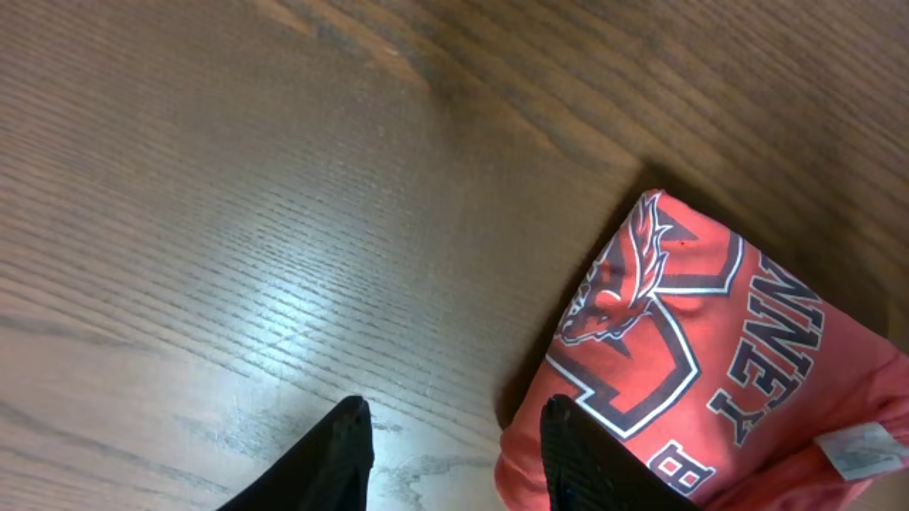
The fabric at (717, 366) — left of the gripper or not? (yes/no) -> No
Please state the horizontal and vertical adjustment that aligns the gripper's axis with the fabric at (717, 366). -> 130 mm to the right; 78 mm down
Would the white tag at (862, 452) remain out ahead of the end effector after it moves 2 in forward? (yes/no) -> Yes
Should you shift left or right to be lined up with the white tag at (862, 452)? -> Right
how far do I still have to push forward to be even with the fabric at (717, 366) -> 111 mm
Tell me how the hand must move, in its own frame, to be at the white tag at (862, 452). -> 218 mm to the right; 130 mm down; 104 mm forward
